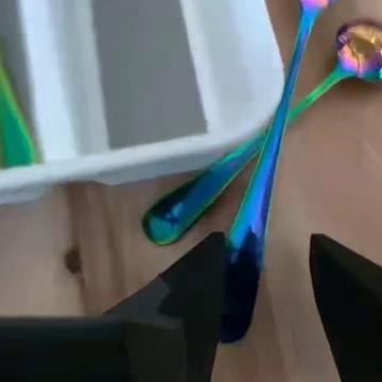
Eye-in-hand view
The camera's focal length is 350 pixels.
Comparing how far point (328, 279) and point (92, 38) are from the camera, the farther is point (92, 38).
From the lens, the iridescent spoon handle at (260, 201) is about 0.114 metres away.
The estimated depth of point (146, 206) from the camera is 0.119 metres.
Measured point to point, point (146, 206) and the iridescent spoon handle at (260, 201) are 0.038 metres apart.
